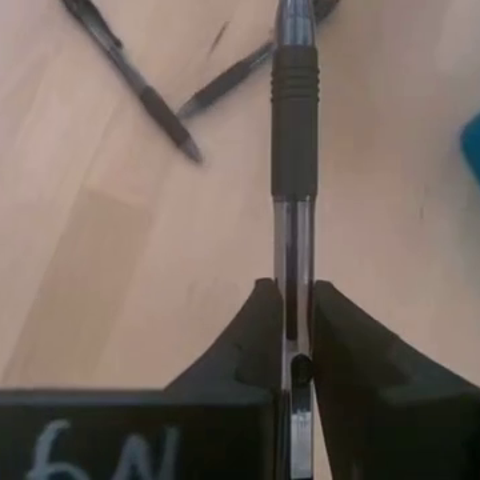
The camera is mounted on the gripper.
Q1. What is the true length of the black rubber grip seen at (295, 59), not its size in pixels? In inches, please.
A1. 1.3 in.

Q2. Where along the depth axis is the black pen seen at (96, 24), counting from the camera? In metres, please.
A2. 0.267 m.

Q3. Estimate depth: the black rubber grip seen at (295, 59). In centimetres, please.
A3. 9.3 cm.

